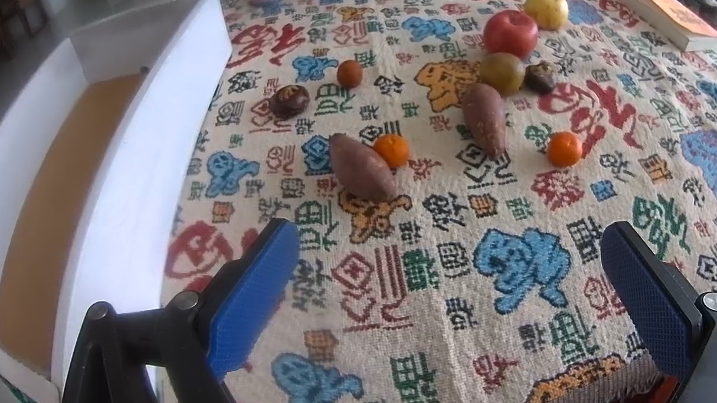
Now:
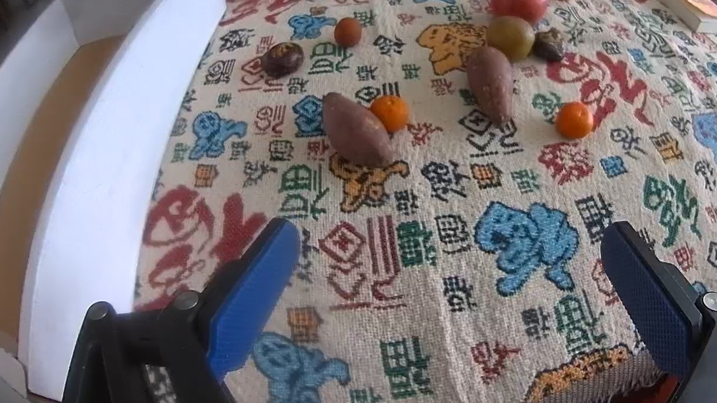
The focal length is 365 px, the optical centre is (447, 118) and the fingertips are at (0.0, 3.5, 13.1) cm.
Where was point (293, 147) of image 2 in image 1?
[303, 185]
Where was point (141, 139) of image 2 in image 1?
[160, 175]
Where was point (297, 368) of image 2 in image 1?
[315, 385]
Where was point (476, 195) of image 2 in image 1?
[474, 224]
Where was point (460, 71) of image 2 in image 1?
[456, 108]
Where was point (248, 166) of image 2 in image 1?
[262, 203]
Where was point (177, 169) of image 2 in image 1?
[195, 206]
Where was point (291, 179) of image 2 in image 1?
[304, 214]
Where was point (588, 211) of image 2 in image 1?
[579, 233]
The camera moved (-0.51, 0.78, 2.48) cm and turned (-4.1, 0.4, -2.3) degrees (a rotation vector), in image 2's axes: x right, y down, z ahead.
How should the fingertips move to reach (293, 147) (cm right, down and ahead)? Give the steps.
In image 1: (303, 185)
Lens distortion: small
With the camera's turn undone = (303, 185) rotated by (4.1, -0.4, 2.3) degrees = (299, 153)
Shift in x = 299 - 293 = 6 px, too small to triangulate
Depth ≈ 28.0 cm
Right of the camera ≈ -12.7 cm
Down from the camera ≈ 2.4 cm
From the fingertips = (right, down, depth) - fingertips = (-12.7, 2.4, 28.0) - (0.0, 3.5, 13.1) = (-12.7, -1.1, 14.9) cm
If I closed now, would that point be between the fingertips? no
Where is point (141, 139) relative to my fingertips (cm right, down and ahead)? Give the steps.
In image 1: (160, 175)
Lens distortion: too large to triangulate
Depth ≈ 22.0 cm
Right of the camera ≈ -25.0 cm
Down from the camera ≈ 1.7 cm
From the fingertips = (right, down, depth) - fingertips = (-25.0, 1.7, 22.0) - (0.0, 3.5, 13.1) = (-25.0, -1.8, 8.9) cm
If I closed now, would that point be between the fingertips? no
